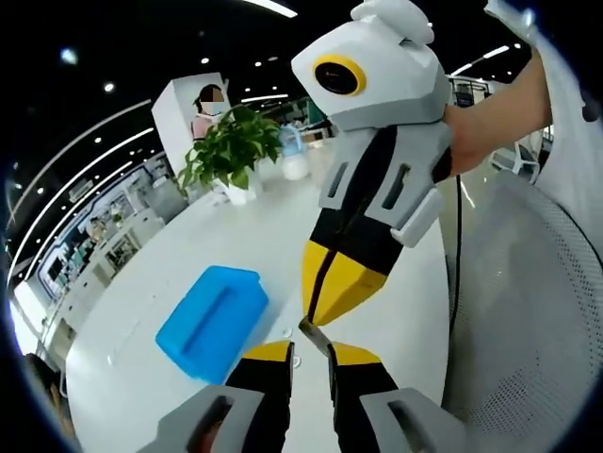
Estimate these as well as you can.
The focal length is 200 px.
Operator: Can you see whether the spot at pixel (264, 299) or the tweezers at (311, 329) is farther from the camera?
a: the tweezers at (311, 329)
b: the spot at pixel (264, 299)
Robot: b
Operator: Can you see whether the spot at pixel (260, 103) or the spot at pixel (273, 234) is farther from the camera?
a: the spot at pixel (260, 103)
b: the spot at pixel (273, 234)
Robot: a
Operator: Can you see whether the spot at pixel (290, 270) or the spot at pixel (304, 384) is farther from the camera?
a: the spot at pixel (304, 384)
b: the spot at pixel (290, 270)
Robot: b
Operator: What's the distance to the spot at pixel (438, 346) from the camera position?
a: 2.7 cm
b: 9.1 cm
c: 5.0 cm
d: 16.7 cm
Robot: d
Operator: Given 30 cm, is the spot at pixel (443, 332) nearer the camera than that?
a: No
b: Yes
Robot: b
